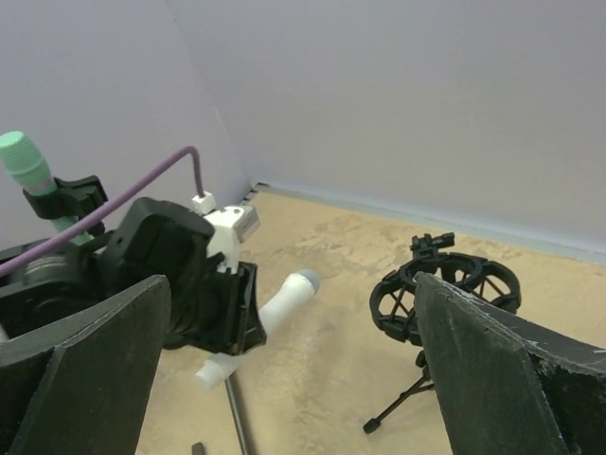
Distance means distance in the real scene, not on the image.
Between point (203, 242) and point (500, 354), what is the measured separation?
0.28 meters

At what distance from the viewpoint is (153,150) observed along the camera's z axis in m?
0.81

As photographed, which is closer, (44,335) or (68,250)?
(44,335)

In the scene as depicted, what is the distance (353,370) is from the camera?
0.58m

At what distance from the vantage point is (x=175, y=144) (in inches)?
33.31

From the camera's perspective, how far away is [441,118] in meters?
0.61

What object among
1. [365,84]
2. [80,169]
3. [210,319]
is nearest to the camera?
[210,319]

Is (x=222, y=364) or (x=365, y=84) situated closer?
(x=222, y=364)

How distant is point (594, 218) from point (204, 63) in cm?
72.3

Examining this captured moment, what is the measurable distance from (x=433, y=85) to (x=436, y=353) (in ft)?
1.74

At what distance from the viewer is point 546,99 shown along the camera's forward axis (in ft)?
1.67

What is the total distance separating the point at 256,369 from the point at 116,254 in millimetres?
366

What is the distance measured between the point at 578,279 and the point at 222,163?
2.364ft

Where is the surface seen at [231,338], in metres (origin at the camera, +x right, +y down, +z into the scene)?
(-0.076, 0.117, 0.430)

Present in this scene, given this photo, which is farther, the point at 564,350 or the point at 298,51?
the point at 298,51

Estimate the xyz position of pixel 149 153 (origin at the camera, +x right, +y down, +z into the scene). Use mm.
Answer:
(-305, -147, 804)

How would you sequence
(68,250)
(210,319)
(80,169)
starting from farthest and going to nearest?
(80,169), (210,319), (68,250)

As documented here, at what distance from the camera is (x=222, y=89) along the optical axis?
84.7cm

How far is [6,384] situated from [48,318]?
26.6cm

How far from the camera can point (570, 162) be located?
54.6 centimetres

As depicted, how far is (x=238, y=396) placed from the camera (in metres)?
0.59

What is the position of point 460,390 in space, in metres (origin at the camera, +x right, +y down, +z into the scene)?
(0.042, 0.044, 0.110)

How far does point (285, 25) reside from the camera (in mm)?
650
